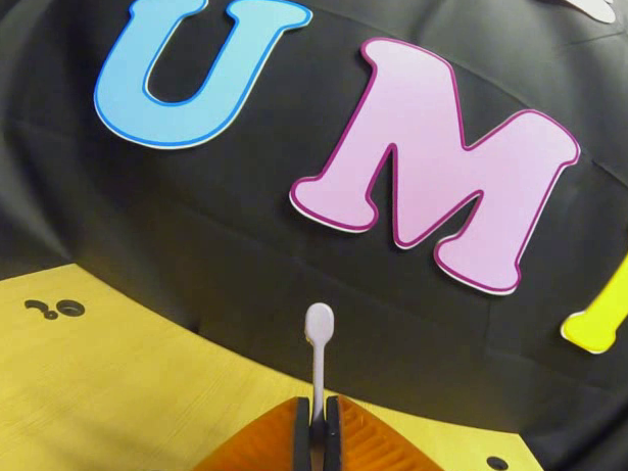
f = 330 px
**Tell me if the surface at (298, 63) is beyond 500 millimetres from the camera.**
no

**How far into the scene is the surface at (160, 261), counting from the camera? Answer in millimetres. Roughly is fine. Tell me briefly.**
Its depth is about 495 millimetres.

**For this image, determine the depth of the surface at (264, 245). Answer in millimetres. Roughly is fine. Tell me briefly.**
Close to 450 millimetres.

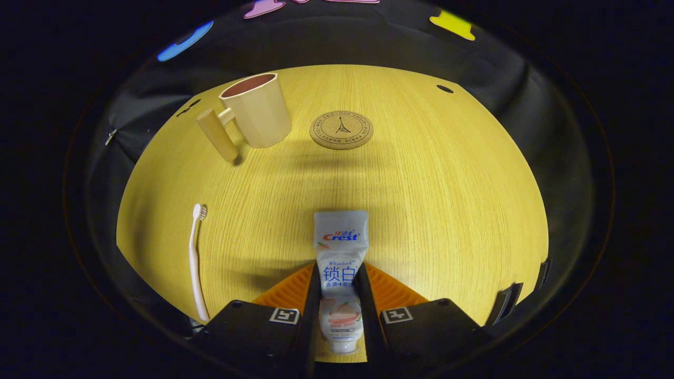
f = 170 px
**Tell me if the round cork coaster seen at (341, 129) is beyond 100 millimetres from the camera.**
yes

**How far into the scene is the beige cup seen at (258, 110), counting from the camera? Answer in millimetres. Roughly is fine. Tell me briefly.**
Its depth is about 155 millimetres.

**For this image, determine the depth of the wooden desktop seen at (447, 200). Answer in millimetres. Roughly is fine. Tell me briefly.**
Close to 168 millimetres.

